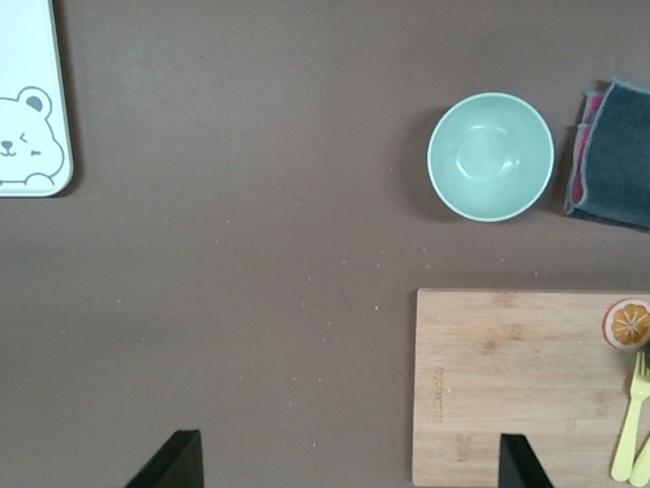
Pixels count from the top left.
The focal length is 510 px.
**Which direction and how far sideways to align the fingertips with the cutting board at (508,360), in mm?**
148 mm to the right or so.

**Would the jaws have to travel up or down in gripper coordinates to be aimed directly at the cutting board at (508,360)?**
Move down.

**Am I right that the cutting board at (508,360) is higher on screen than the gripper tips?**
Yes.

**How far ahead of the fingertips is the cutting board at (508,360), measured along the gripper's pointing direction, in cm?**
Around 38.6 cm forward.

